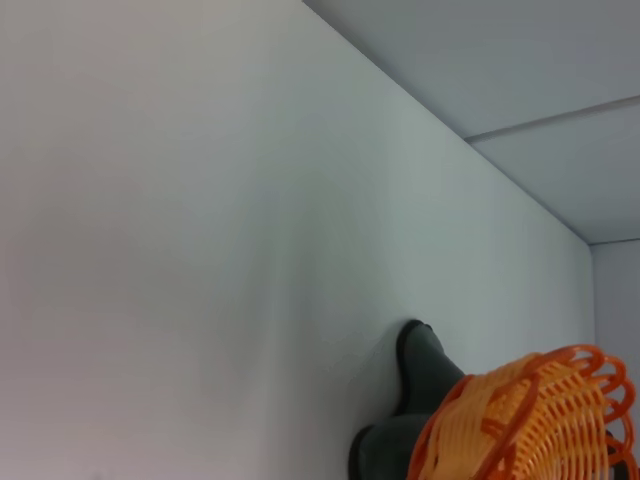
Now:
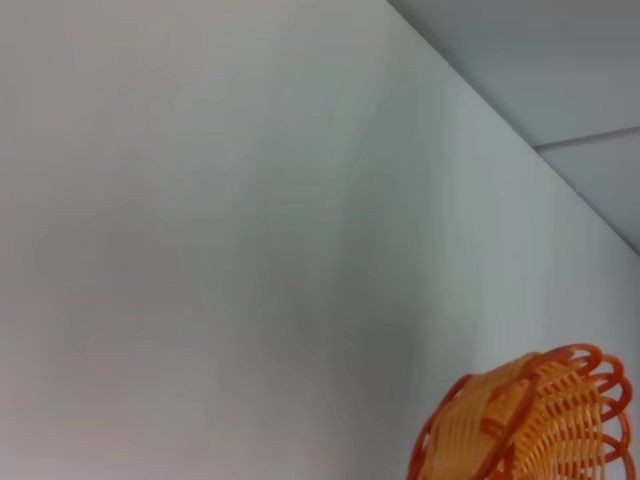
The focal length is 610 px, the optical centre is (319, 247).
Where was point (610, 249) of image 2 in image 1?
[550, 234]
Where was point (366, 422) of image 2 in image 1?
[292, 431]
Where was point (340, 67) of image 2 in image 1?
[247, 69]
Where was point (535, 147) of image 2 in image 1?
[466, 138]
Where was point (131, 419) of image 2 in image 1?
[25, 452]
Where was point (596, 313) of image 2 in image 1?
[538, 299]
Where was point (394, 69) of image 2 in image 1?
[308, 68]
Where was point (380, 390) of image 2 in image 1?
[306, 397]
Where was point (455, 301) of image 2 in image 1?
[386, 299]
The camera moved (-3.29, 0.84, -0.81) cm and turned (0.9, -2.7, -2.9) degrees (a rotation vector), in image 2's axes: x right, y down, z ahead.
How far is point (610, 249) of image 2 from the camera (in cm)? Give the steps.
Match in image 1: (550, 234)
Lens distortion: small
With the camera's turn undone = (550, 234) rotated by (-0.9, 2.7, 2.9) degrees = (584, 256)
Disparity in x = 584 - 610 = -26 px
Pixels from centre = 584 - 319 = 265 px
Depth = (focal length * move right - pixels from centre * move ahead) / disparity = (610 * (-3.29) - 265 * (-0.81)) / (-26) = (-2006.9 - (-214.65)) / (-26) = -1792.25 / (-26) = 68.9 cm
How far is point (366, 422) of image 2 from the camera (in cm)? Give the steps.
Match in image 1: (292, 431)
Lens distortion: small
With the camera's turn undone = (292, 431) rotated by (-0.9, 2.7, 2.9) degrees = (311, 440)
Disparity in x = 311 - 366 = -55 px
Pixels from centre = 311 - 319 = -8 px
Depth = (focal length * move right - pixels from centre * move ahead) / disparity = (610 * (-3.29) - (-8) * (-0.81)) / (-55) = (-2006.9 - 6.48) / (-55) = -2013.38 / (-55) = 36.6 cm
